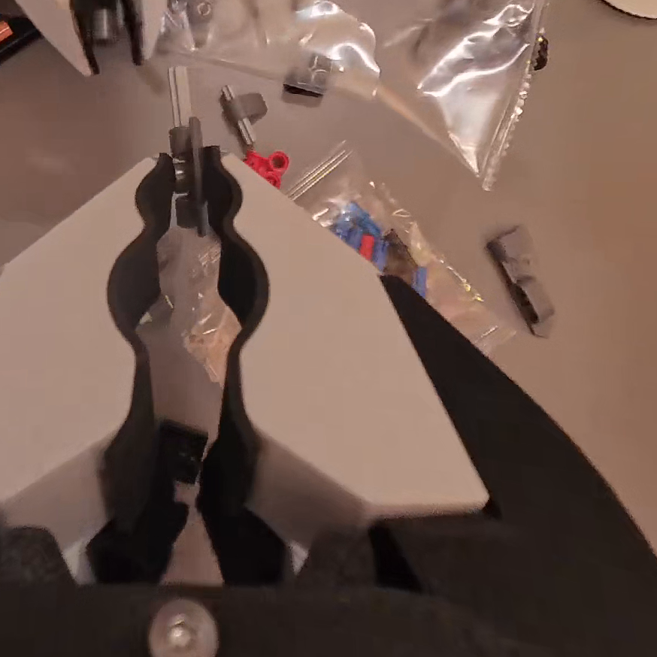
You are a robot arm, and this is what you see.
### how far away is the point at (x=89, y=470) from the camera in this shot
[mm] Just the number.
67

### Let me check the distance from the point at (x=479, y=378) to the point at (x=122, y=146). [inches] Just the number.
6.3

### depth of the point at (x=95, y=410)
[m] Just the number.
0.071

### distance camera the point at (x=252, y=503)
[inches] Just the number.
3.1

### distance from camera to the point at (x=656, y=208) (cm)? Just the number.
25.3

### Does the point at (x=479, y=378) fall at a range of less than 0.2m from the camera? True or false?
true

